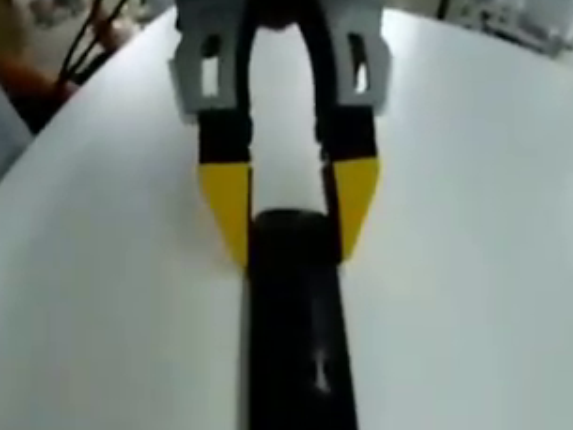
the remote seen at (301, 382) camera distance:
12.4 cm
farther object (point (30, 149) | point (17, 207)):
point (30, 149)
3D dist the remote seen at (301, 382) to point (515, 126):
33.8 cm
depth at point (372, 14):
15.8 cm
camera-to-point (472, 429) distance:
12.9 cm
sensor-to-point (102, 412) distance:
12.6 cm
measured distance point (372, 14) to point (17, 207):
22.4 cm
